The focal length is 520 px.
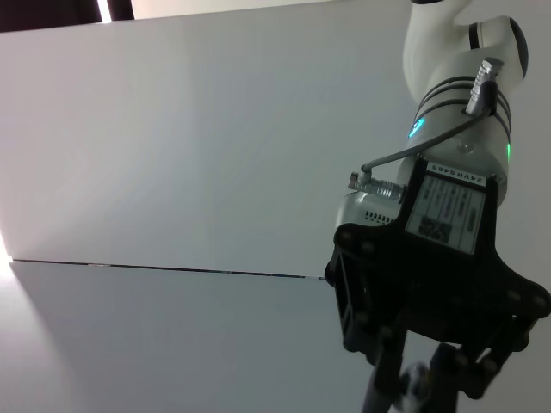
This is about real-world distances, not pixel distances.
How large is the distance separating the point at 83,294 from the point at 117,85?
33.8 cm

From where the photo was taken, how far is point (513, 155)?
0.66m

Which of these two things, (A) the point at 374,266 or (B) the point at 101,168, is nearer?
(A) the point at 374,266

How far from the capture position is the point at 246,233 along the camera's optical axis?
81.6 cm

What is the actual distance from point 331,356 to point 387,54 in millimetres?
383

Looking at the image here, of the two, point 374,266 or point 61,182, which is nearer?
point 374,266

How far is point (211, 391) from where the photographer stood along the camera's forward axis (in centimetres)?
63.4

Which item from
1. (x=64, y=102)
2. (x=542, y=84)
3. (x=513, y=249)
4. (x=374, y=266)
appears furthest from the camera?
(x=64, y=102)

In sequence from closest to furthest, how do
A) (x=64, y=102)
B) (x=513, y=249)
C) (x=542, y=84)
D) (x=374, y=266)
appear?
(x=374, y=266) < (x=542, y=84) < (x=513, y=249) < (x=64, y=102)

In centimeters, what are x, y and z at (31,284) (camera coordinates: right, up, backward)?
(-40.5, -12.9, -90.1)

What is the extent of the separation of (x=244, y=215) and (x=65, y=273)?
0.35m

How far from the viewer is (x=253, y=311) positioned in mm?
761

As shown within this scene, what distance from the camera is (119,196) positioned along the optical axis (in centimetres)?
86.0

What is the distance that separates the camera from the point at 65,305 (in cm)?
83.3

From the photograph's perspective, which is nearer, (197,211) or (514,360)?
(514,360)

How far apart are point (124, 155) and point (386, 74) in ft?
1.37

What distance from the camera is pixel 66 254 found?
0.94m

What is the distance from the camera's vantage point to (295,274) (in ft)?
2.69

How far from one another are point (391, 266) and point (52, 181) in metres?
0.77

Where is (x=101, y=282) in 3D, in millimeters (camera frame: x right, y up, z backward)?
(-281, -123, -878)

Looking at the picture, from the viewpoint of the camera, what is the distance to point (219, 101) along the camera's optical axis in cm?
74.0

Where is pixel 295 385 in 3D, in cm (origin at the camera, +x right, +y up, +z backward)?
(3.1, -21.0, -62.8)

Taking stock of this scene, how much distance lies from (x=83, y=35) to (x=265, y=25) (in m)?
0.28
